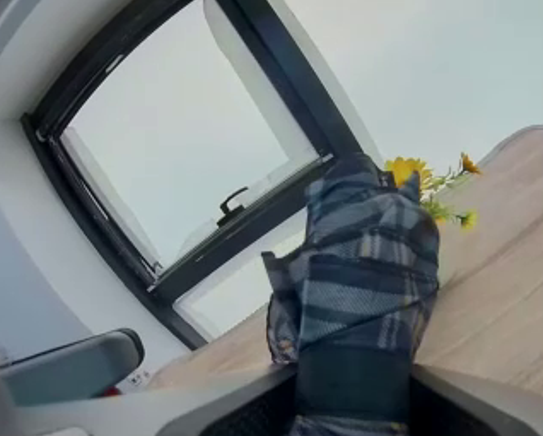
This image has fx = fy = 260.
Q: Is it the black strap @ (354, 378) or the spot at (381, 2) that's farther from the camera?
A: the spot at (381, 2)
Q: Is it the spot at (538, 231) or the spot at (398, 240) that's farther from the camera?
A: the spot at (538, 231)
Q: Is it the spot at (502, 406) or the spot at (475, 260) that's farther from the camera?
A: the spot at (475, 260)
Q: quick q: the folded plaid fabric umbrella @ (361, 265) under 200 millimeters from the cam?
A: yes
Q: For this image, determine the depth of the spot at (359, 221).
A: about 90 millimeters
